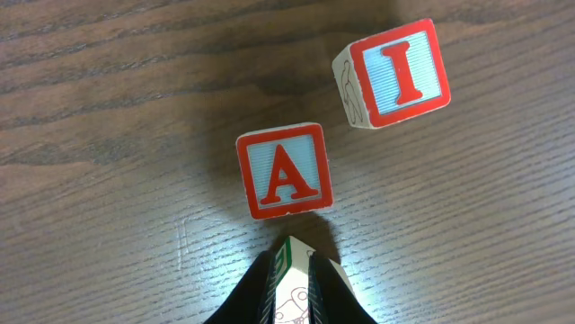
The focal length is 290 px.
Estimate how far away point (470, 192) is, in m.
0.137
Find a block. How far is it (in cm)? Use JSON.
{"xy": [388, 67], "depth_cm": 9.7}
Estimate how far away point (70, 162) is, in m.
0.126
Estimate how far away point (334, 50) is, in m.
0.125
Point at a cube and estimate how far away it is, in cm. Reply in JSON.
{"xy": [292, 256], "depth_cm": 11.3}
